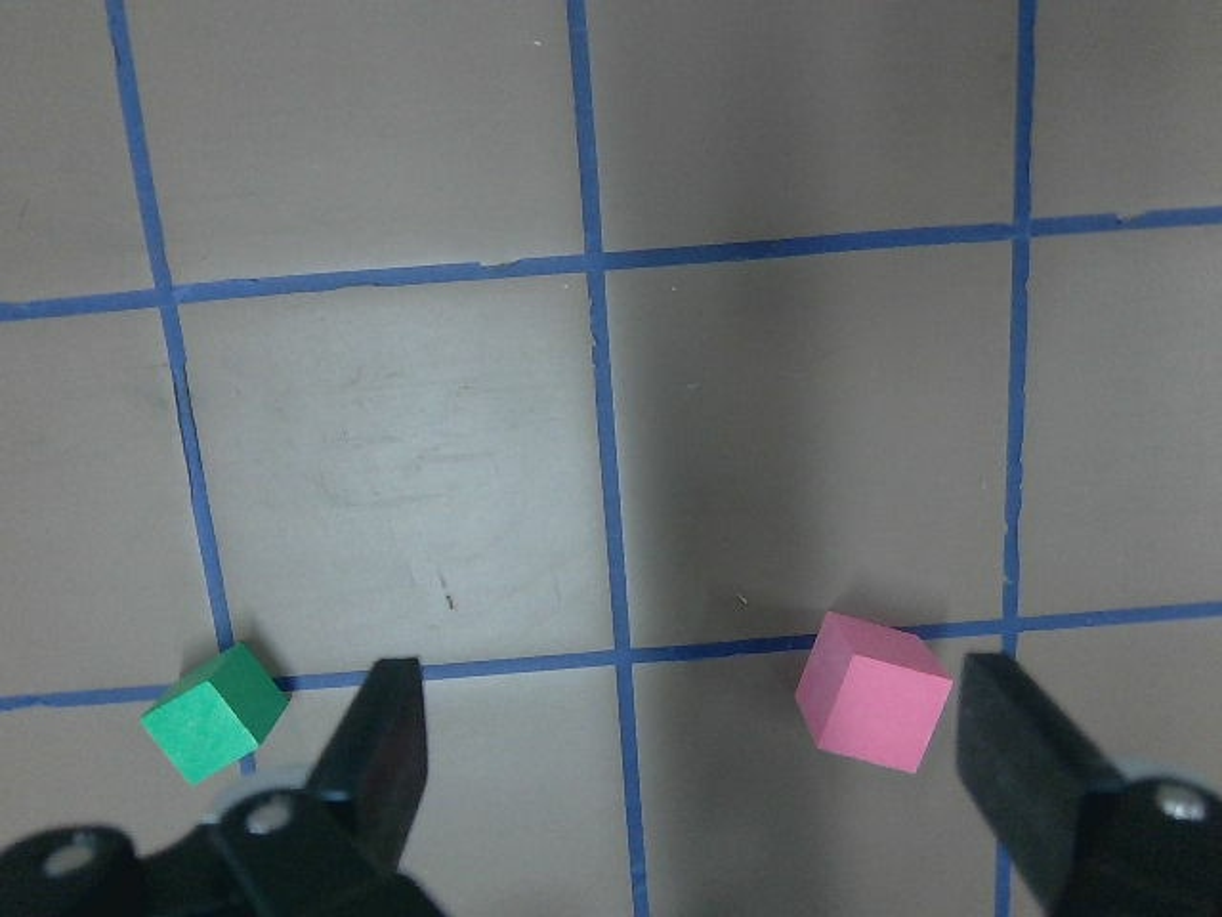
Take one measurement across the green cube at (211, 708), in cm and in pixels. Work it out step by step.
True size ≈ 5.6 cm
Opposite edges: (187, 677), (247, 753)
Size in the image = √((247 - 187)² + (753 - 677)²) = 97 px
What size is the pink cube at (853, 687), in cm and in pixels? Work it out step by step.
True size ≈ 7.9 cm
Opposite edges: (804, 672), (939, 714)
Size in the image = √((939 - 804)² + (714 - 672)²) = 141 px
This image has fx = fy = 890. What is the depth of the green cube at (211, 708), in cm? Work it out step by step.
Distance = focal length · true size / size in the image = 890 · 5.6 / 97 = 51.4 cm
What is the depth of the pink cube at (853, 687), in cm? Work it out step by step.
Distance = focal length · true size / size in the image = 890 · 7.9 / 141 = 49.9 cm
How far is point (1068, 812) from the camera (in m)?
0.109
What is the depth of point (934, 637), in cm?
54.8
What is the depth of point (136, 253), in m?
0.485
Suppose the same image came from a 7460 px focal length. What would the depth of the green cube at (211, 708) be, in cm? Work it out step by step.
Distance = focal length · true size / size in the image = 7460 · 5.6 / 97 = 430.7 cm
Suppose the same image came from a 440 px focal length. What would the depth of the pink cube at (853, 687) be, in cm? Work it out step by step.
Distance = focal length · true size / size in the image = 440 · 7.9 / 141 = 24.7 cm
